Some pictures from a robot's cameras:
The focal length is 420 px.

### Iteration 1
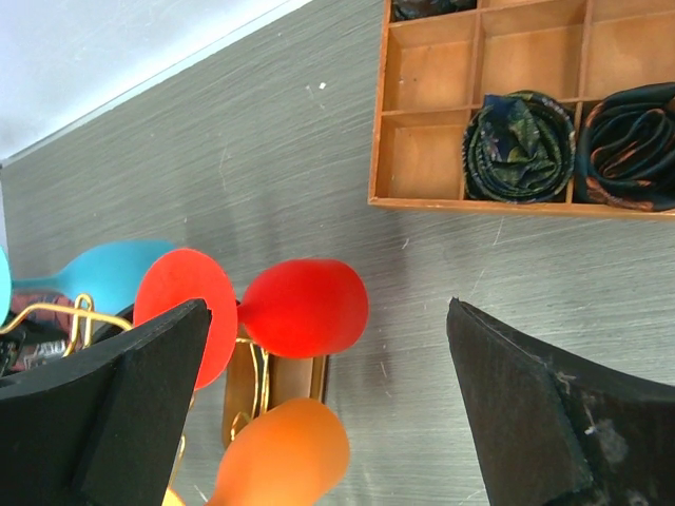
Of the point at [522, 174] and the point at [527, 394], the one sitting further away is the point at [522, 174].

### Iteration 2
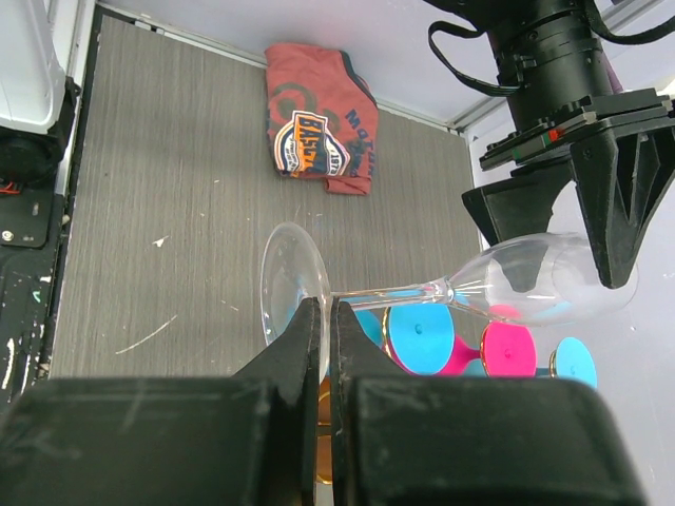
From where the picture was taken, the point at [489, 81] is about 32.2 inches away.
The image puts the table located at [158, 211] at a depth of 21.2 inches.
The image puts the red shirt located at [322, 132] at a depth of 26.6 inches.

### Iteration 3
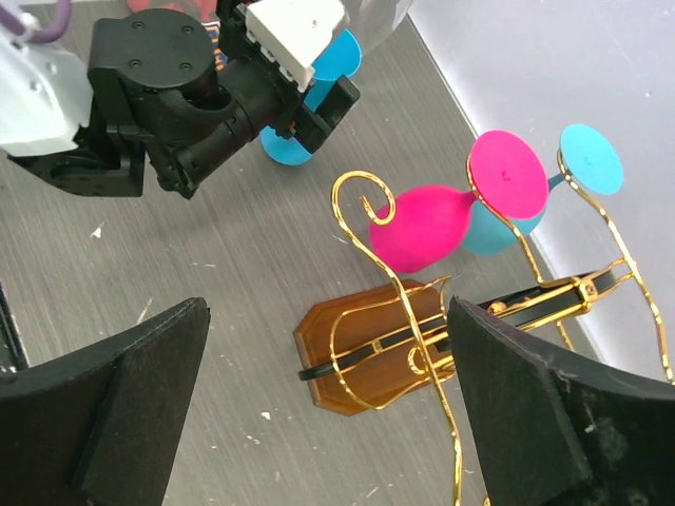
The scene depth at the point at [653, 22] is 19.1 inches.

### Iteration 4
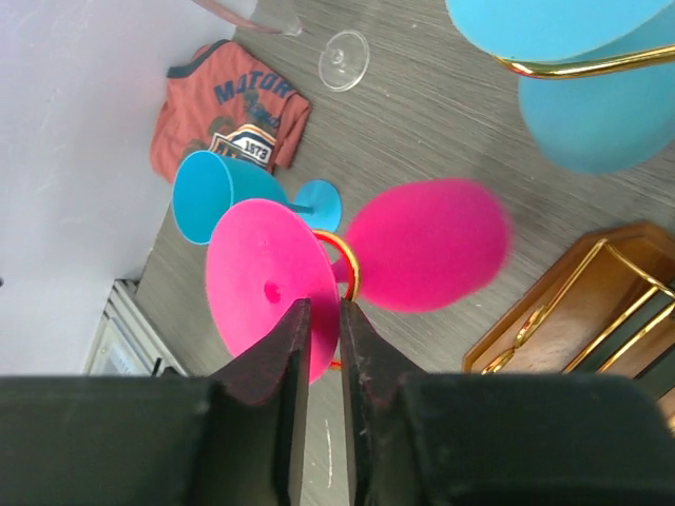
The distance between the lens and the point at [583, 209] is 13.2 inches.
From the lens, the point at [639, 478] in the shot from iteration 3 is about 2.4 inches away.
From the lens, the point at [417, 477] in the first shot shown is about 16.8 inches away.
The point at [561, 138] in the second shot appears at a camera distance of 8.8 inches.
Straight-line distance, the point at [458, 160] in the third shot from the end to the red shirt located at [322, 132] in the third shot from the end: 13.6 inches.
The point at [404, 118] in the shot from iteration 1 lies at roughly 15.8 inches from the camera.
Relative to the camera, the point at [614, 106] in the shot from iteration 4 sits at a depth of 6.9 inches.
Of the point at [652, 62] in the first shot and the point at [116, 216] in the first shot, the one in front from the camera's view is the point at [652, 62] in the first shot.
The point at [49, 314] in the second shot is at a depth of 17.8 inches.
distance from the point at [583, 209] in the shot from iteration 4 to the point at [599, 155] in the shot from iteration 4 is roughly 5.9 inches
